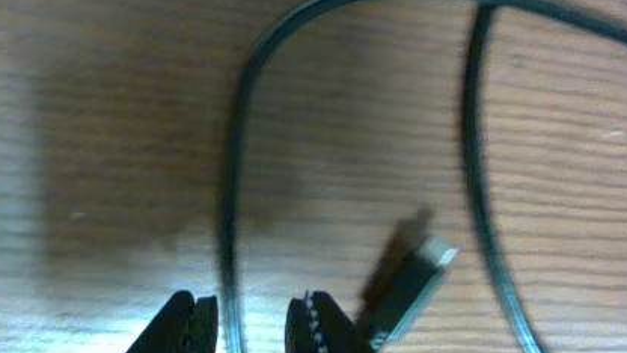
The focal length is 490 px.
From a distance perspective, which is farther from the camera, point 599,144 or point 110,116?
point 599,144

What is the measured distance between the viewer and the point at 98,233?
0.107 m

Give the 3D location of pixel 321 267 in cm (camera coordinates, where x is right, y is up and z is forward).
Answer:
(0.2, -2.3, 12.5)

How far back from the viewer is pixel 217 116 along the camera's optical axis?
11.1 centimetres

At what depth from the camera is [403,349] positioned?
0.136 meters

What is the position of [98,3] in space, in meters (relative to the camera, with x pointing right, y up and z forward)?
(-0.047, 0.037, 0.099)

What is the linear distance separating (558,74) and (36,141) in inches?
5.22

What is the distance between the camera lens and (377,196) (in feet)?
0.416

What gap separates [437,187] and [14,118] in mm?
103

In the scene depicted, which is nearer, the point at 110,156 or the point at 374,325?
the point at 110,156

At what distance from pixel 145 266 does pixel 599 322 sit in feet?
0.429

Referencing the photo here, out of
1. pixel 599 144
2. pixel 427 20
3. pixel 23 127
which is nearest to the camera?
pixel 23 127

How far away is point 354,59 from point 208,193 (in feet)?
0.156

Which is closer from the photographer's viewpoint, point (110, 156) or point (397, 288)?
point (110, 156)

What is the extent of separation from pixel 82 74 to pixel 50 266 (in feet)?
0.142

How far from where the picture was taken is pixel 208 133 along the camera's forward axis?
0.364ft

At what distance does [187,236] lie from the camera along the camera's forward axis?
11.3 centimetres

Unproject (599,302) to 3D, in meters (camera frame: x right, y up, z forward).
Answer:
(0.082, -0.036, 0.154)

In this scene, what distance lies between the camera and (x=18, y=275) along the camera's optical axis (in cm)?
10.3

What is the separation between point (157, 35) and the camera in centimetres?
10.4

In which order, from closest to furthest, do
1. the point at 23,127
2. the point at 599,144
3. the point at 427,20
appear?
the point at 23,127, the point at 427,20, the point at 599,144

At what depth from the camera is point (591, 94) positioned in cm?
14.2

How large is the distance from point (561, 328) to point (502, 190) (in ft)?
0.151
